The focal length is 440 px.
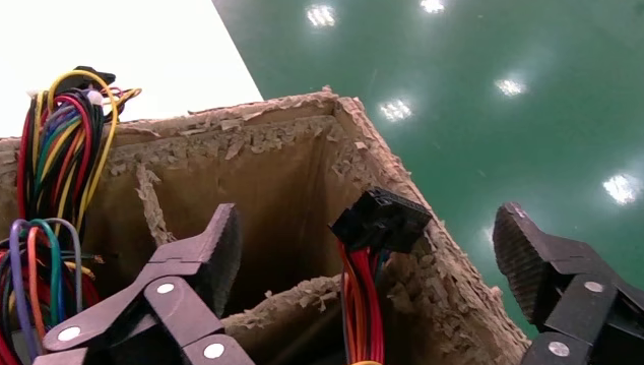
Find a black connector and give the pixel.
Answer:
(382, 221)

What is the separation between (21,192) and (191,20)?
0.624 metres

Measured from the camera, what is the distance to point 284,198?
0.270m

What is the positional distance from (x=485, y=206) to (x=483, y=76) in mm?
775

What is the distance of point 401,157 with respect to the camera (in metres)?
1.612

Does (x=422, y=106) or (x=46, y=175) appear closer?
(x=46, y=175)

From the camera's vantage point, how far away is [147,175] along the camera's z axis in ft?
0.687

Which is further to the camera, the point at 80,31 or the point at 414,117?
the point at 414,117

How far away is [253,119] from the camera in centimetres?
22.3

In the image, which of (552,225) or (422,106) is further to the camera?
(422,106)

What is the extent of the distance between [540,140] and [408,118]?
1.885 feet

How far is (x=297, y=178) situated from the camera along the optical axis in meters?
0.263

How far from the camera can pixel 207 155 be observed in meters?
0.224

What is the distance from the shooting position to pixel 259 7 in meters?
2.057

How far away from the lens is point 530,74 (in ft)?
6.938

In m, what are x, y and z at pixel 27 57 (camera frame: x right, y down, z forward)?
(-0.404, -0.171, 0.625)

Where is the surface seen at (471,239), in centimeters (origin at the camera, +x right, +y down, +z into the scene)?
(49.1, 18.7, 142.8)

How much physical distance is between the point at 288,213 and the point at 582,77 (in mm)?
2382
